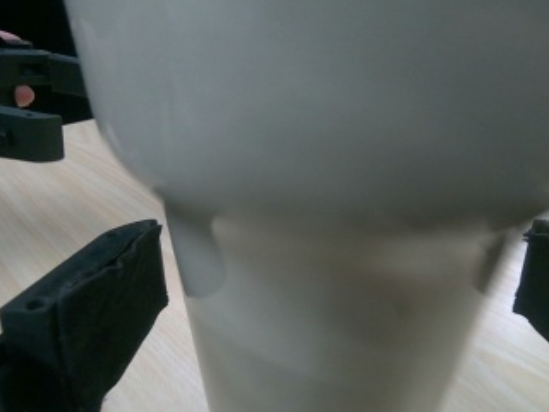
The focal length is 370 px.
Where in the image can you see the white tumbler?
[337,327]

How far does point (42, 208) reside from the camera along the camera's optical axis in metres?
0.310

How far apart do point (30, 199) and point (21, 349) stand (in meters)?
0.309

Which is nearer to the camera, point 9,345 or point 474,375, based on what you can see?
point 9,345

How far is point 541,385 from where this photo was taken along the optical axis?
0.564 feet

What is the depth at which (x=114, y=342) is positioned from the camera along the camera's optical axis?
0.073 meters

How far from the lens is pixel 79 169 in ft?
1.218

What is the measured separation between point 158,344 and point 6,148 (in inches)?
4.60

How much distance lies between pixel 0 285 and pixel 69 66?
14.3 cm

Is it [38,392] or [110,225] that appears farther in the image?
[110,225]

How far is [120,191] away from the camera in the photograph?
33.5 cm

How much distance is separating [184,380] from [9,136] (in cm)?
13.7

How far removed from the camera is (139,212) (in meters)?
0.306

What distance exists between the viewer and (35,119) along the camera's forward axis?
0.176 meters

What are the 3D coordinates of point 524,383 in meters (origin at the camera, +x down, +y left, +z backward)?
(0.088, -0.123, -0.173)

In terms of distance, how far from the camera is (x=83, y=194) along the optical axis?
329 millimetres

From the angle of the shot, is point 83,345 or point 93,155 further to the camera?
point 93,155

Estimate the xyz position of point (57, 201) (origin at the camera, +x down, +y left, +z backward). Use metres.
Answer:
(-0.004, 0.177, -0.320)
